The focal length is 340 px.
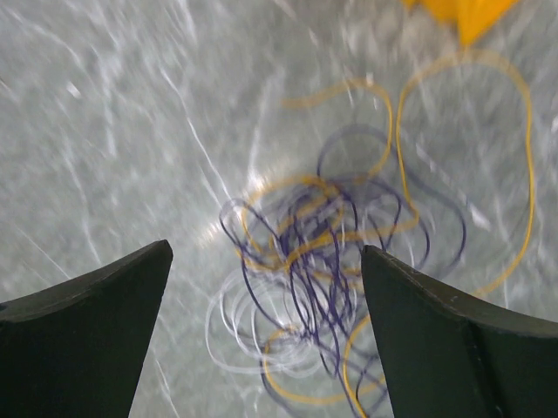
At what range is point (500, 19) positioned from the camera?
0.251 m

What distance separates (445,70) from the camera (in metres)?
0.260

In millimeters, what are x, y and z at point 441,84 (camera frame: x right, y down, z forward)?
(127, -98, 262)

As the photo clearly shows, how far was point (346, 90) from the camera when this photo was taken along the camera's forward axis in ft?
0.893

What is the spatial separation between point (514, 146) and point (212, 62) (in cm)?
25.0

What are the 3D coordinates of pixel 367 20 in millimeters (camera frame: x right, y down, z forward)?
(70, -149, 264)

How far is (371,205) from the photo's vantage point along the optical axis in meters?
0.281

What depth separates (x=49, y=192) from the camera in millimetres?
320

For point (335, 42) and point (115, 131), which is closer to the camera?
point (335, 42)

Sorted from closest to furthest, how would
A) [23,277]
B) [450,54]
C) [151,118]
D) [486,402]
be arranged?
1. [486,402]
2. [450,54]
3. [151,118]
4. [23,277]

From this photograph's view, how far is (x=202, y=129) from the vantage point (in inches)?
11.51

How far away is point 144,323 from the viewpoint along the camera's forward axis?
12.3 cm

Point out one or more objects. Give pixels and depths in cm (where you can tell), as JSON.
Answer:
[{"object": "cables", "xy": [301, 235]}, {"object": "yellow bin", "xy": [471, 13], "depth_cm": 21.2}]

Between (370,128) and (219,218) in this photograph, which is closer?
(370,128)

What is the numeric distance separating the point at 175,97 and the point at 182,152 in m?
0.047

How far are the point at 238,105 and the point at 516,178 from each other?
8.99 inches

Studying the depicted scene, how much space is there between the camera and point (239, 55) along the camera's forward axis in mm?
280

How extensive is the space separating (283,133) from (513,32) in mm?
186
